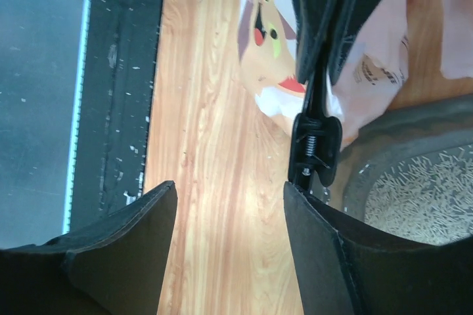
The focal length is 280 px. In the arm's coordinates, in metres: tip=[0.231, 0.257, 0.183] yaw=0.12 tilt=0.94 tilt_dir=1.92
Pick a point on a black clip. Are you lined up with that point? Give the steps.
Black clip: pixel (316, 139)
Where the gripper would land if lowered straight down: (273, 176)
Offset right in the image ≈ 0.049 m
Offset up in the image ≈ 0.026 m
Image right, in the arm's axes = (cos(yaw), sin(yaw)) = (cos(0.12), sin(0.12)) = (0.993, 0.120)
Image up, in the arm's axes = (-sin(yaw), cos(yaw)) = (-0.120, 0.993)
Move = offset right × image right + offset up × image up = 0.049 × (0.993, 0.120) + 0.026 × (-0.120, 0.993) = (0.046, 0.032) m
Target = tip + move = (0.231, 0.257) + (0.046, 0.032) = (0.277, 0.289) m
Distance to move = √(0.046² + 0.032²) = 0.056 m
Lined up (within 0.02 m)? 0.056 ≥ 0.02, so no
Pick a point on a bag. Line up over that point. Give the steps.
Bag: pixel (372, 78)
Where the gripper would land if lowered straight down: (273, 176)
Offset right in the image ≈ 0.086 m
Offset up in the image ≈ 0.073 m
Image right, in the arm's axes = (cos(yaw), sin(yaw)) = (cos(0.12), sin(0.12)) = (0.993, 0.120)
Image up, in the arm's axes = (-sin(yaw), cos(yaw)) = (-0.120, 0.993)
Move = offset right × image right + offset up × image up = 0.086 × (0.993, 0.120) + 0.073 × (-0.120, 0.993) = (0.077, 0.083) m
Target = tip + move = (0.231, 0.257) + (0.077, 0.083) = (0.308, 0.340) m
Distance to move = √(0.077² + 0.083²) = 0.113 m
Lined up before moving (within 0.02 m)? 0.113 ≥ 0.02, so no
